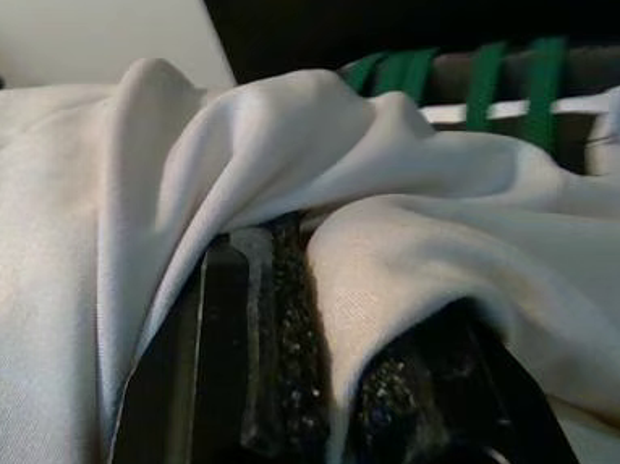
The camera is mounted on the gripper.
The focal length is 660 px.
The surface at x=433, y=327 and the surface at x=479, y=159 are 5.3 centimetres apart.
Between the surface at x=418, y=215 and the surface at x=342, y=353, the distance is 3.0 centimetres.
The distance from the camera to the surface at x=284, y=144 is 9.7 centimetres.
